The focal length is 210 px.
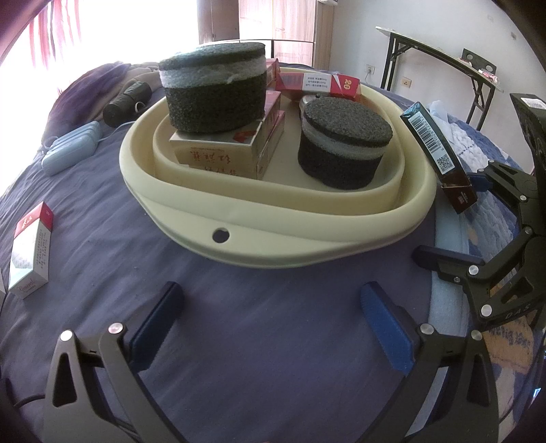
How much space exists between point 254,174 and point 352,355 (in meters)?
0.13

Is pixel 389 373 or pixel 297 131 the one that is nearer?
pixel 389 373

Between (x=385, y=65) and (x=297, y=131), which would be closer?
(x=297, y=131)

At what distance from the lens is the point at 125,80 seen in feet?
0.86

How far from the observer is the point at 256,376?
3.82 inches

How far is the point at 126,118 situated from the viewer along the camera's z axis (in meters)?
0.24

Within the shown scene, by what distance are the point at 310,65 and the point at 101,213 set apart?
5.846 ft

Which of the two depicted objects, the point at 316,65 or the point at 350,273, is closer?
the point at 350,273

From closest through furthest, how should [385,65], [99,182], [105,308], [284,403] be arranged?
[284,403] → [105,308] → [99,182] → [385,65]

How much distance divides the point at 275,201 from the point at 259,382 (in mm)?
104

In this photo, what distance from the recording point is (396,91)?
4.501 ft

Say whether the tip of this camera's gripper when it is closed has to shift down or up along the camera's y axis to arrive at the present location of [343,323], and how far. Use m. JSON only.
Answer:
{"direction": "down", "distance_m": 0.026}

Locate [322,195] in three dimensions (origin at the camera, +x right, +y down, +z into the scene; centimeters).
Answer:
(2.7, -1.6, 10.9)

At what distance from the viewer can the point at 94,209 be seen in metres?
0.16

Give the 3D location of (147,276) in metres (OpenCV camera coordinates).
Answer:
(-0.088, 0.036, 0.127)

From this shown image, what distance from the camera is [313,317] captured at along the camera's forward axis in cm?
11.8

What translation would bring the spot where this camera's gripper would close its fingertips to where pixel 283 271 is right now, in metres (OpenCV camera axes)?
(0.007, -0.005, 0.002)

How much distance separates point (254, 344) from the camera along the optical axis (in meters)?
0.11

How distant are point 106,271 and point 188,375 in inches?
3.98

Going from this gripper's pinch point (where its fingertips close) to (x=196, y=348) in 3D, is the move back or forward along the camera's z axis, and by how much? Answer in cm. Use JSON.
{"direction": "back", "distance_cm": 2.5}

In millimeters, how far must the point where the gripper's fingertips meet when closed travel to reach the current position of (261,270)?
9

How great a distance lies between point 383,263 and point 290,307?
0.07 meters

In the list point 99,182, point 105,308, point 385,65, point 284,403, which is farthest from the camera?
point 385,65

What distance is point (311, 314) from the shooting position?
11.9cm

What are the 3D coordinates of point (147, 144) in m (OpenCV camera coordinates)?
(-0.105, -0.068, 0.145)

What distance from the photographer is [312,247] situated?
0.295 feet

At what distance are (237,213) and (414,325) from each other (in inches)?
3.83
